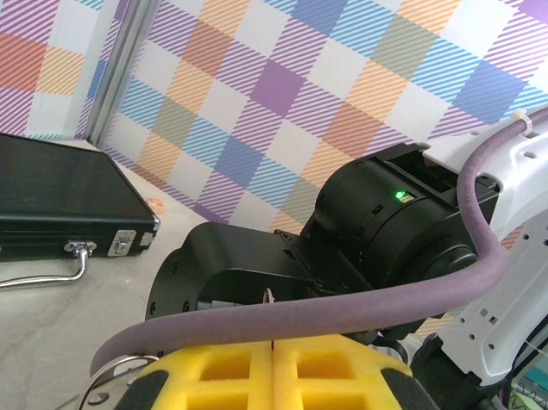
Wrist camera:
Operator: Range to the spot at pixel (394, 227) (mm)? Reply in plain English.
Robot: The camera is separated from the spot at pixel (394, 227) by 155 mm.
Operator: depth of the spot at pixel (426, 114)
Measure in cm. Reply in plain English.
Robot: The range from the camera to the spot at pixel (426, 114) is 64.5 cm.
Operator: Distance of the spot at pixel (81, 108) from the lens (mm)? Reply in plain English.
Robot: In this image, the depth of the spot at pixel (81, 108) is roughly 742 mm.
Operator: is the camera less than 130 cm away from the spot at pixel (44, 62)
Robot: Yes.
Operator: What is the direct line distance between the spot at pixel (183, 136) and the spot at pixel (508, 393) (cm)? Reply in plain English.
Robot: In the real scene, the spot at pixel (183, 136) and the spot at pixel (508, 393) are separated by 82.0 cm, point to point.
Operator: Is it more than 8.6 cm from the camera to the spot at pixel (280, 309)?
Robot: No.
